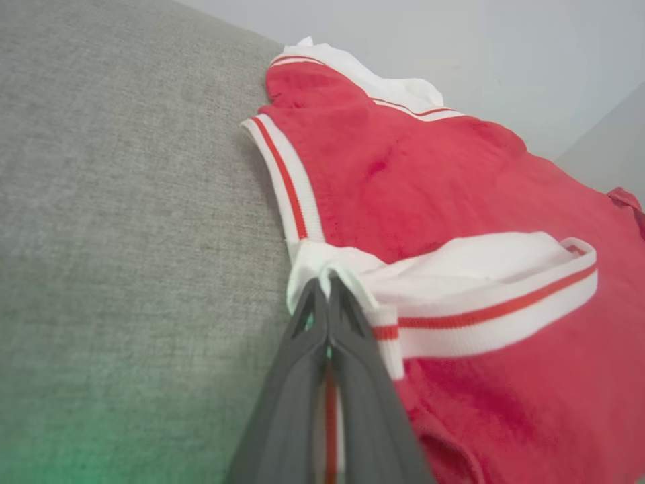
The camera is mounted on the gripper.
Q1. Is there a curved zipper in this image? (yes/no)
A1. No

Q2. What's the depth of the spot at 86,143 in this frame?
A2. Approximately 11 cm

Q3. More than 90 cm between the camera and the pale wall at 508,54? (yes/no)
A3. No

